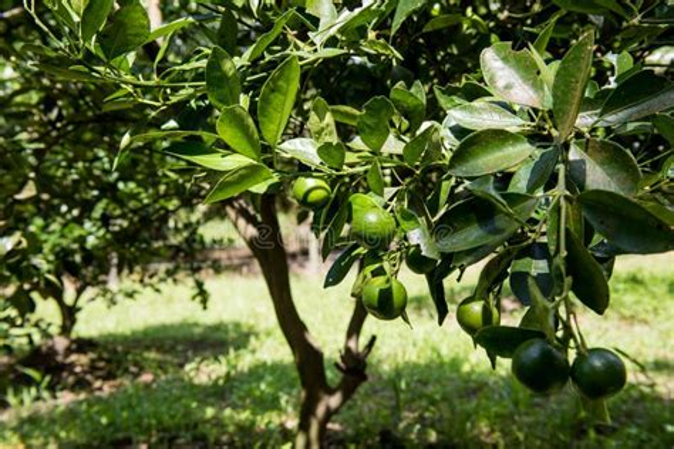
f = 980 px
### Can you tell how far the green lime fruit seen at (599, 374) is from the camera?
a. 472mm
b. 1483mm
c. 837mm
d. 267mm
c. 837mm

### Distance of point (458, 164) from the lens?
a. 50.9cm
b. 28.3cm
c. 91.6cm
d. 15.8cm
c. 91.6cm

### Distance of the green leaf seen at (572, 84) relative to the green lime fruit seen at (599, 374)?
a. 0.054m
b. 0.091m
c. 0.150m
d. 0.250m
d. 0.250m

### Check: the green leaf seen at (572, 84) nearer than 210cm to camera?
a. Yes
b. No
a. Yes

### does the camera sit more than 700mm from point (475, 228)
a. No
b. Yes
b. Yes

